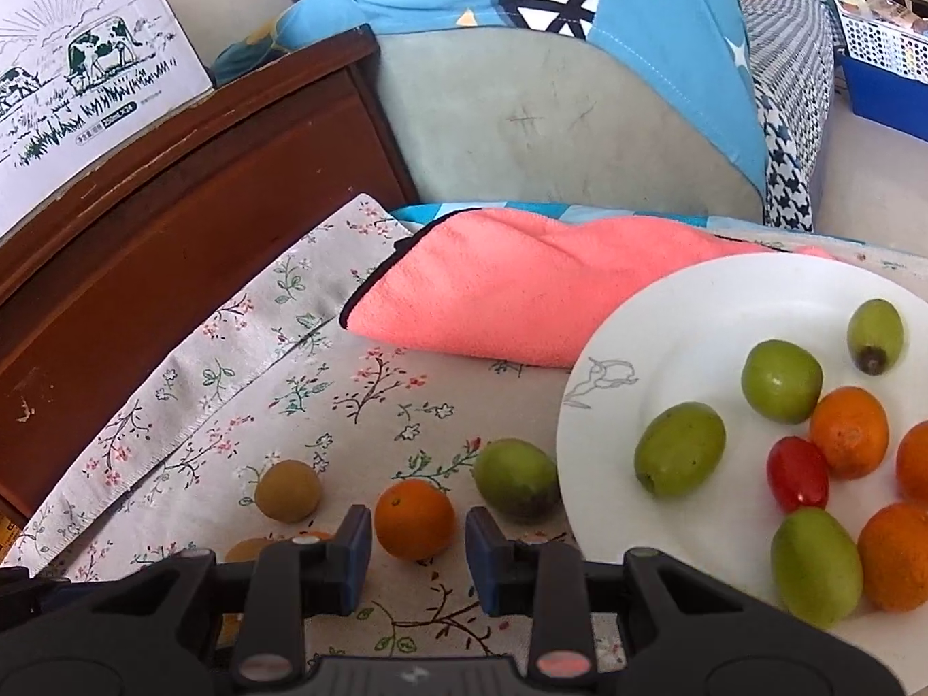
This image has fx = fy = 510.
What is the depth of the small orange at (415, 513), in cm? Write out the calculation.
Physical size ≈ 3.1 cm
Edges: (415, 478), (415, 562)
Size in pixels = 562 − 478 = 84 px
Distance = focal length × physical size / size in pixels = 510 × 3.1 / 84 = 18.8 cm
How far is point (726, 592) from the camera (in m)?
0.068
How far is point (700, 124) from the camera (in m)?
0.246
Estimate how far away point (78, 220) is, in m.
0.259
